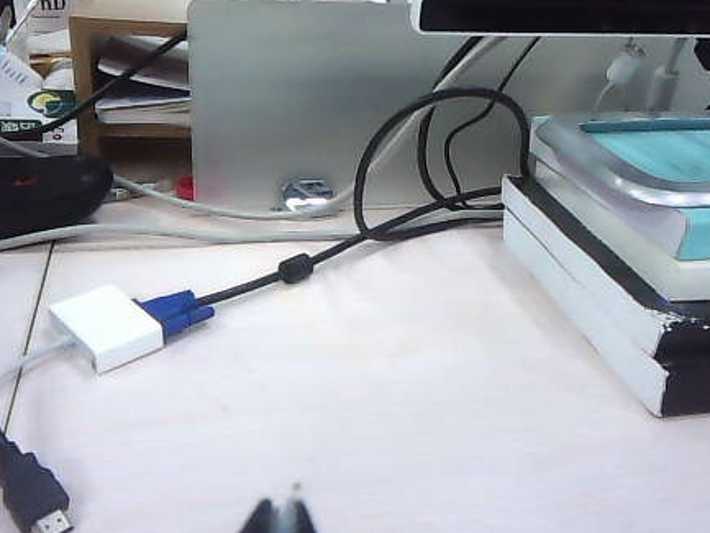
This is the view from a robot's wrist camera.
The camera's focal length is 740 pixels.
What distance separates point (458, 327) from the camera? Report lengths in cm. approximately 45 centimetres
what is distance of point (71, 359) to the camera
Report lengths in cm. approximately 40 centimetres
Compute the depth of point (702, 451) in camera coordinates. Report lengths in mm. approximately 369 millimetres
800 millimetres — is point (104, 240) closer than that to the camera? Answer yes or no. yes
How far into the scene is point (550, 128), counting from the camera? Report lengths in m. approximately 0.48 metres
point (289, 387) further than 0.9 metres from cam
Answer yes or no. no
